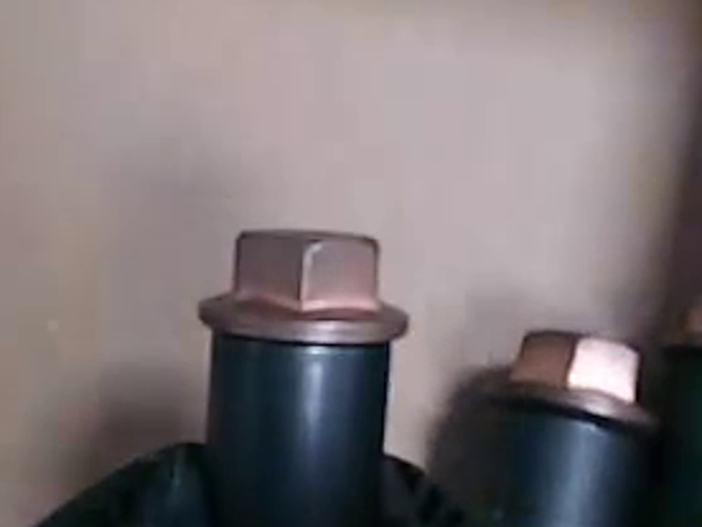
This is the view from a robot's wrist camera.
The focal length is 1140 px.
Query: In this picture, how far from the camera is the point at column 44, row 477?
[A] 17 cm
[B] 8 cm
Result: [A] 17 cm
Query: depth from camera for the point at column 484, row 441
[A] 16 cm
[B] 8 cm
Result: [A] 16 cm
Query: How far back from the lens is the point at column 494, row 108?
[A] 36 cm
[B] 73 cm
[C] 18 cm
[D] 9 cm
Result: [C] 18 cm
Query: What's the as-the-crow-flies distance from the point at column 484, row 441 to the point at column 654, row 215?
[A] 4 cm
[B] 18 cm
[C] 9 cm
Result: [A] 4 cm
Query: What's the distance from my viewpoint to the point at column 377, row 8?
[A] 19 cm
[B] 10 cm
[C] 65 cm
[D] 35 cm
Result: [A] 19 cm
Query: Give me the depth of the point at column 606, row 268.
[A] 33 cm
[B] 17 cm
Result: [B] 17 cm
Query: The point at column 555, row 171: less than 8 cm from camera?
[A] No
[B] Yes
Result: [A] No
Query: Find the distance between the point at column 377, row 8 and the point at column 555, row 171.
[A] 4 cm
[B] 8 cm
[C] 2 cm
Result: [A] 4 cm
